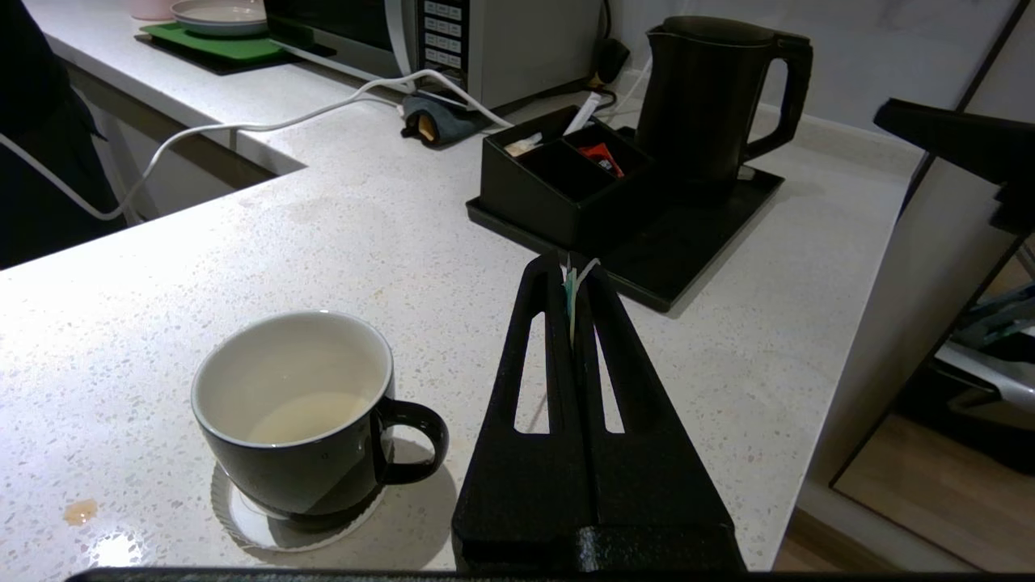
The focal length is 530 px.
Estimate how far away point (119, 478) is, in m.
0.299
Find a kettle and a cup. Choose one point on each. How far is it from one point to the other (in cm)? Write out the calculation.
Kettle: pixel (711, 97), depth ~ 55.5 cm
Cup: pixel (295, 420), depth ~ 29.9 cm
Gap in the image plane ~ 43.0 cm
Depth gap = 55.5 - 29.9 = 25.6 cm
Total distance = sqrt(gap in the image plane**2 + depth gap**2) = sqrt(43.0**2 + 25.6**2) = 50.0 cm
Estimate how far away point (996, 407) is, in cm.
130.7
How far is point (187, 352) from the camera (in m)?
0.380
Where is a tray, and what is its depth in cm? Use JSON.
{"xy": [694, 242], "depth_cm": 54.6}
